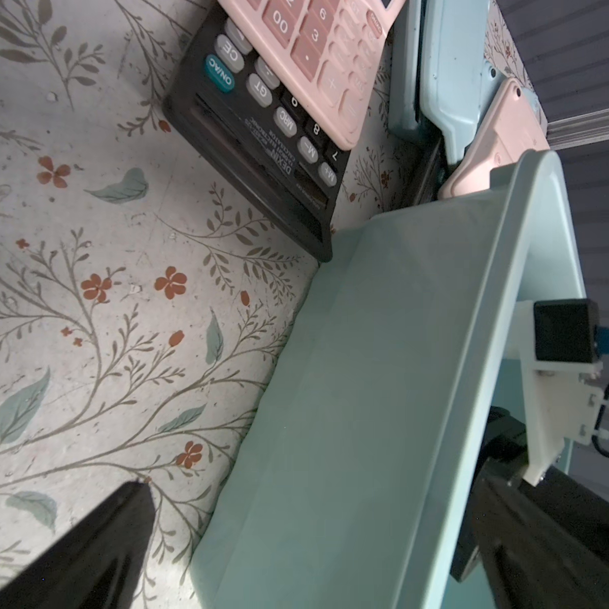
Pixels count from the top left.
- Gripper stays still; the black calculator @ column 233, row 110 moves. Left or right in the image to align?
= right
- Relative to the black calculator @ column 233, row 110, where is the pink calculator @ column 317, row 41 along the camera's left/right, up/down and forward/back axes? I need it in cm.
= right: 4.4, up: 5.2, forward: 2.5
